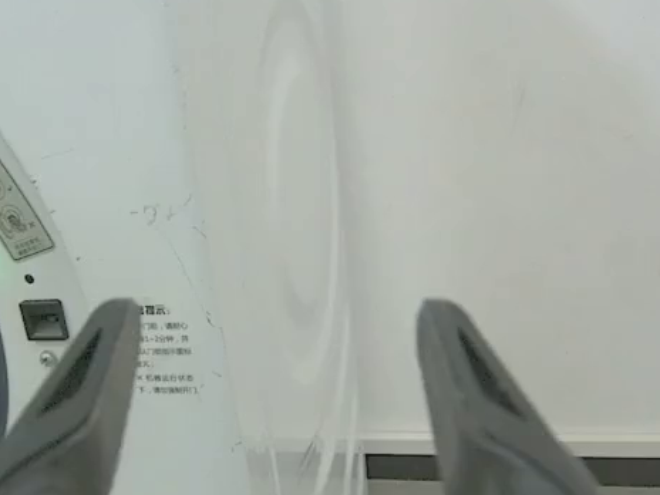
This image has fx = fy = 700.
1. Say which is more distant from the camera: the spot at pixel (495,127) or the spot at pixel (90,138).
The spot at pixel (495,127).
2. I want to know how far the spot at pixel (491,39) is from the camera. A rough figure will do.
About 30 in.
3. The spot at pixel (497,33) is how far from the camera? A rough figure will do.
About 30 in.
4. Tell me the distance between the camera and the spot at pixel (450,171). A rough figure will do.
About 32 in.
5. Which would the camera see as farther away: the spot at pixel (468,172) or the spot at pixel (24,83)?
The spot at pixel (468,172).
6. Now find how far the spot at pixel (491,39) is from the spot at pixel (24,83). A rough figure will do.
About 23 in.
